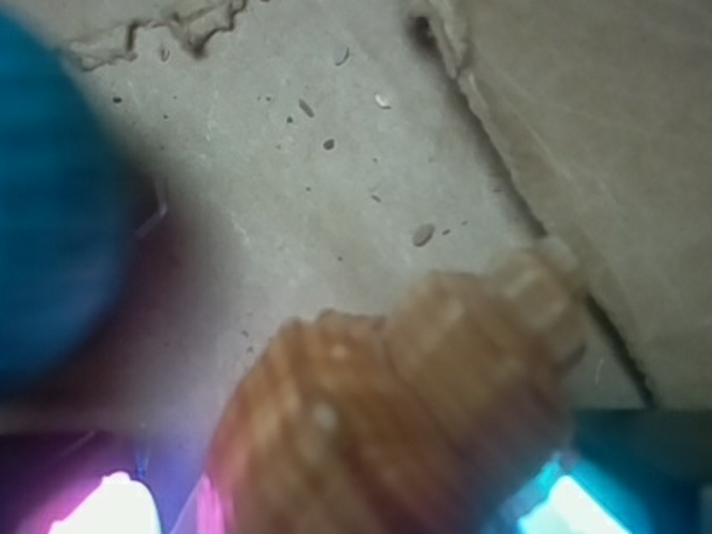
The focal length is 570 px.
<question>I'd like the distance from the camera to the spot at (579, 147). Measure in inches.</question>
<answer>I'd estimate 2.7 inches.</answer>
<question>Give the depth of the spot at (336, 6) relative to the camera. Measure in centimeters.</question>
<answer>About 7.1 centimeters from the camera.</answer>
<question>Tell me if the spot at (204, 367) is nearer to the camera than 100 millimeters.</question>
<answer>Yep.</answer>
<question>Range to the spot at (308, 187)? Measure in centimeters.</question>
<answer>It's roughly 6.9 centimeters from the lens.</answer>
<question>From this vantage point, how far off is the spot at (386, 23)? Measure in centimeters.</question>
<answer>7.1 centimeters, roughly.</answer>
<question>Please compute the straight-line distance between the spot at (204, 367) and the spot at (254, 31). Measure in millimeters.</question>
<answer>Just about 42 millimeters.</answer>
